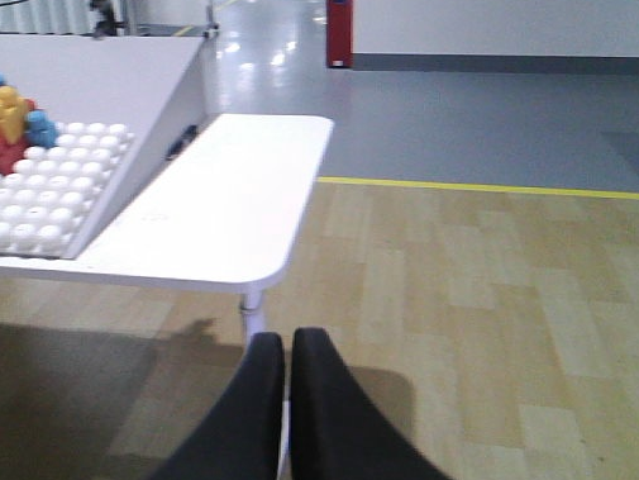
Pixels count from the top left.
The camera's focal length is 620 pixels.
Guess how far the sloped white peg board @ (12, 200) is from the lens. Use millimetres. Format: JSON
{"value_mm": 751}
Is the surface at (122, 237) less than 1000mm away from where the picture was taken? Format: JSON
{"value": true}
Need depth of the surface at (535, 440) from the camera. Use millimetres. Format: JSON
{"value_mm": 1344}
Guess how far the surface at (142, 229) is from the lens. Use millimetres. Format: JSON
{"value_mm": 777}
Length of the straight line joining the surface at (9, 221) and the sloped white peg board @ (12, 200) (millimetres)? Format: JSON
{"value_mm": 39}
